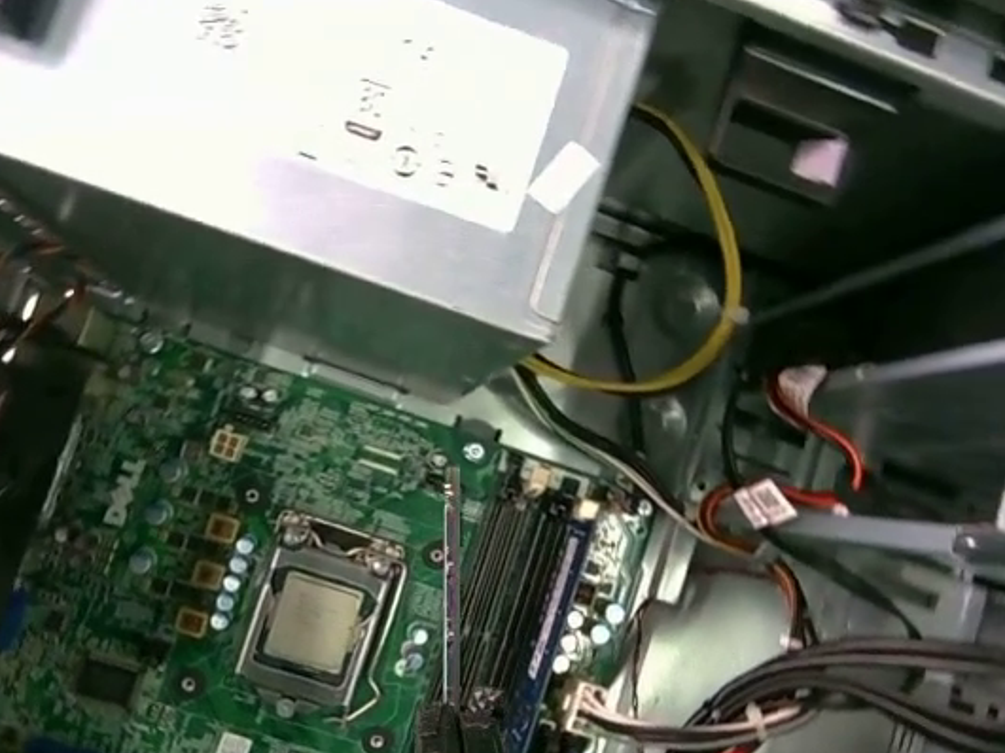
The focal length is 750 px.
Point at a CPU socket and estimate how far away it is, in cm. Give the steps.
Location: (332, 579)
Endpoints: (297, 705), (349, 529)
Span in pixels = sqrt((349 - 297)^2 + (705 - 529)^2) = 184 px
True span ≈ 6.9 cm
Distance from the camera = focal length * true span / span in pixels = 750 * 6.9 / 184 = 28.1 cm
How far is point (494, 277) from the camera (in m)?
0.155
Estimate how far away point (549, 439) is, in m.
0.308
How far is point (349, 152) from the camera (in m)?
0.154
